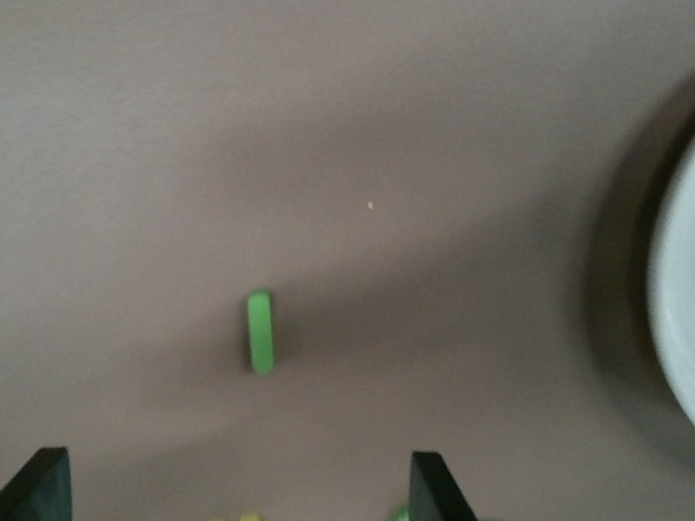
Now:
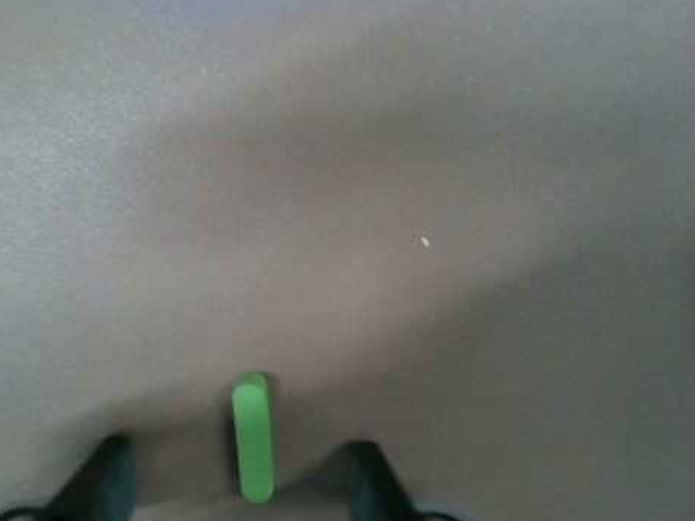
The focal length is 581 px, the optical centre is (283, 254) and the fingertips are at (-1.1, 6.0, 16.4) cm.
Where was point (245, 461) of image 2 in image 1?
[255, 346]
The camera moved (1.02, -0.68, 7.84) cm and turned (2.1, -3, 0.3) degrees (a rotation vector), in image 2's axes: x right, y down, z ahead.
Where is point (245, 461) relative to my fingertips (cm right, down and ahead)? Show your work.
Match in image 1: (255, 346)
Lens distortion: small
Without the rotation = (255, 346) rotated by (-2.1, 3, -0.3) degrees = (286, 368)
Shift in y = 368 − 461 = -93 px
Pixels from centre = 368 − 254 = 114 px
Depth = (focal length × move down − pixels from centre × move ahead) ÷ shift = (581 × (-0.68) − 114 × 7.84) ÷ (-93) = (-395.08 − 893.76) ÷ (-93) = -1288.84 ÷ (-93) = 13.9 cm
Right of the camera = (x − centre x) × depth ÷ focal length = (245 − 283) × 13.9 ÷ 581 = -0.9 cm
Down from the camera = (y − centre y) × depth ÷ focal length = (461 − 254) × 13.9 ÷ 581 = 5.0 cm
Offset = (right, down, depth) − fingertips = (-0.9, 5.0, 13.9) − (-1.1, 6.0, 16.4) = (0.2, -1.0, -2.5) cm
If I closed now, would that point be between the fingertips? maybe
